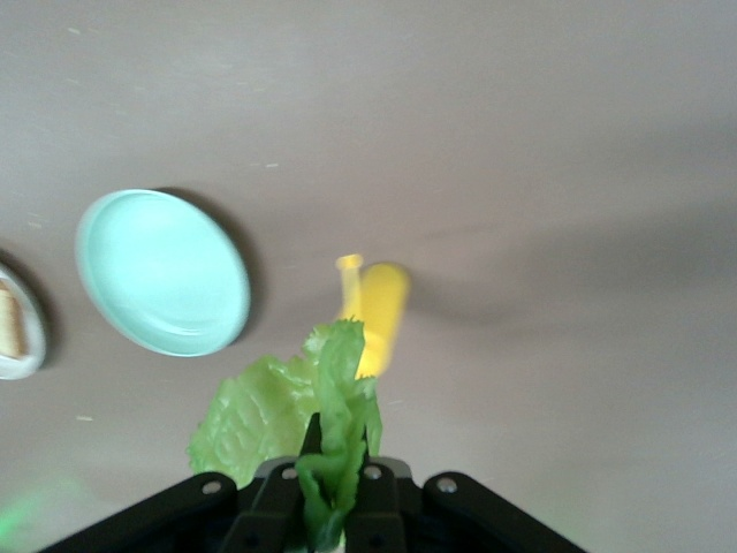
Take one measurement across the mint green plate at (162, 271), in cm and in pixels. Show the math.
True span ≈ 20.2 cm
Edge pixels: (93, 204), (230, 341)
Span in pixels = √((230 − 93)² + (341 − 204)²) = 194 px
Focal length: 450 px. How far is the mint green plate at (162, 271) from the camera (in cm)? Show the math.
Depth = focal length × true span / span in pixels = 450 × 20.2 / 194 = 46.9 cm
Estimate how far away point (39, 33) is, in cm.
43.0
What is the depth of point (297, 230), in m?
0.46
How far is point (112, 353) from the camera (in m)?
0.58
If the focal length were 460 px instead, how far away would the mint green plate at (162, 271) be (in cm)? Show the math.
Depth = focal length × true span / span in pixels = 460 × 20.2 / 194 = 47.9 cm
